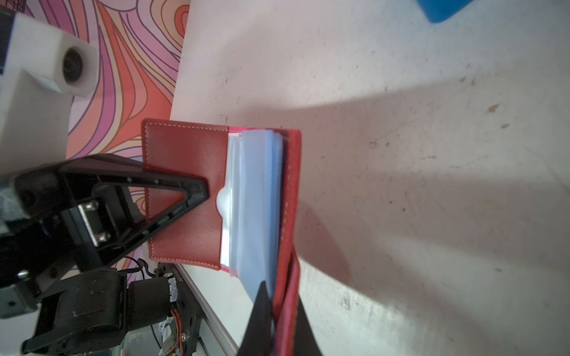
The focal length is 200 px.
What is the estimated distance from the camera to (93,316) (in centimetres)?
23.6

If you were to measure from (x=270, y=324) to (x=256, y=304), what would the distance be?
11mm

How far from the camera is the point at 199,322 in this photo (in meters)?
0.269

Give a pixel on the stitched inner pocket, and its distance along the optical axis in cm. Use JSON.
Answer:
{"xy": [185, 144], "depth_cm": 14.0}

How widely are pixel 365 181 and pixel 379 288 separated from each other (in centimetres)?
6.0

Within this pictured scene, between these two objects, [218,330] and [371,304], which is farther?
[218,330]

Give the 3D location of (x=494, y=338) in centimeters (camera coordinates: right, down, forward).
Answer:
(9.4, 6.3, 8.4)

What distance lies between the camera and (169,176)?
0.445 ft

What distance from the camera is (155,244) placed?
15.0 cm

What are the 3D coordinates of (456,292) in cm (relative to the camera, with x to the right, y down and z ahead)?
(8.7, 5.1, 9.4)

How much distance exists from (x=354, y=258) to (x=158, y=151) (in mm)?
149

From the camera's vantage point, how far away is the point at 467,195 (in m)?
0.095

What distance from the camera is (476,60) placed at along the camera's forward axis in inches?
3.92

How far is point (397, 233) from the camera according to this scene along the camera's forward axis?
11.3cm

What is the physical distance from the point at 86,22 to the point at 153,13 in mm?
153

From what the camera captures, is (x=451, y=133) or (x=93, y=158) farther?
(x=93, y=158)

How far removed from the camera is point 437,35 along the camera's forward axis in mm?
113

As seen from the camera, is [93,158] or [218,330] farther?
[218,330]
